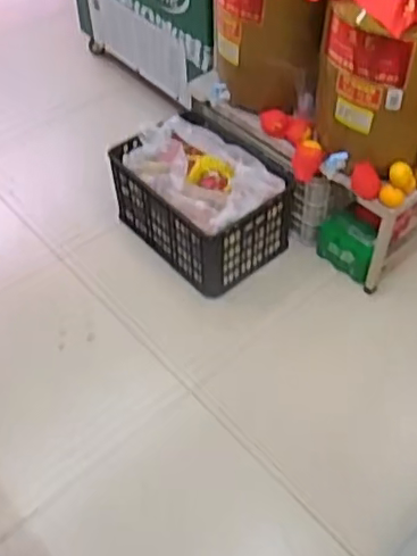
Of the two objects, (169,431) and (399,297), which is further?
(399,297)

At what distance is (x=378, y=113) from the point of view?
1528 millimetres

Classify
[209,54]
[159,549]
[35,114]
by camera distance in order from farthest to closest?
1. [35,114]
2. [209,54]
3. [159,549]

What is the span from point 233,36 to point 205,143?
33.1cm

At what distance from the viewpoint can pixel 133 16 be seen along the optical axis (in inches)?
88.24

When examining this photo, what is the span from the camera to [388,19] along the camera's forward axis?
1.413 metres

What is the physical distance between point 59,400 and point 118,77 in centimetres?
135.7

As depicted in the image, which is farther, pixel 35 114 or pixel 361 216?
pixel 35 114

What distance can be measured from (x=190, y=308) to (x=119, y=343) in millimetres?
217

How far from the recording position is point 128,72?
2.574 metres

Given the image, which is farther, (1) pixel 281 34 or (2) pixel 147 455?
(1) pixel 281 34

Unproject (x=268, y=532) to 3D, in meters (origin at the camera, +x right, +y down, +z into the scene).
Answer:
(0.129, 0.529, 1.478)

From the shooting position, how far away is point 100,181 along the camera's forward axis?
213.3 centimetres

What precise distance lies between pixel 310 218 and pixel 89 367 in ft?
2.442

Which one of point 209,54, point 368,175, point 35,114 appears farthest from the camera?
point 35,114

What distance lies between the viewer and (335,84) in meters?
1.580

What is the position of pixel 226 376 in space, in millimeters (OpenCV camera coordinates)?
(49, 249, 1775)

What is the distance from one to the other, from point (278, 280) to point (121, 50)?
1087 millimetres

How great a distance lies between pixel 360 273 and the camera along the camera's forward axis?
6.146 ft

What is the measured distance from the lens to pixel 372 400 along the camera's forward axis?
1.773 metres

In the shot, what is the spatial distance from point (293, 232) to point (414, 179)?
1.516ft

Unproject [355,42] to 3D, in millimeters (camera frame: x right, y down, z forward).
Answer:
(329, -528, 1460)

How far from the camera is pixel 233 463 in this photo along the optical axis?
1563 mm
